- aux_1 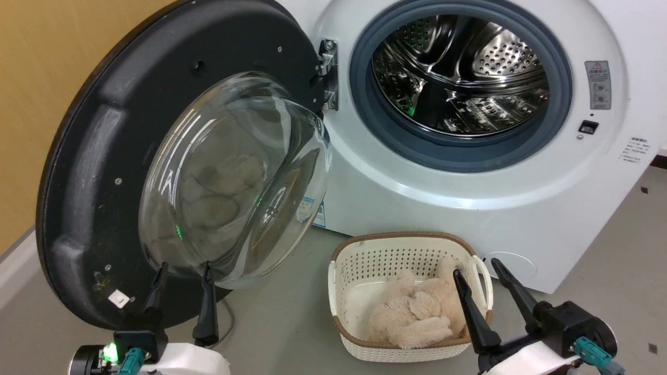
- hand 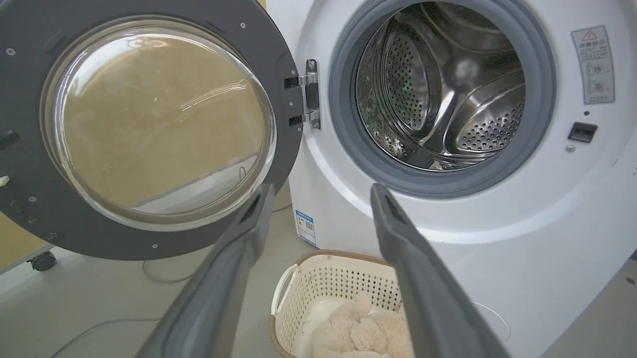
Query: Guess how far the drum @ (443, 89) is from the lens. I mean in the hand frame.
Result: 676mm.
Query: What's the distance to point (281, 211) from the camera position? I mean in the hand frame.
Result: 944mm.
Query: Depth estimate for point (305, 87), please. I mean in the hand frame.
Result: 477mm.
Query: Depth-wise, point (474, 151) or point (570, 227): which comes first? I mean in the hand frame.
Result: Point (570, 227).
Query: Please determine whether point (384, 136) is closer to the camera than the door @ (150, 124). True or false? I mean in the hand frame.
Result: False.
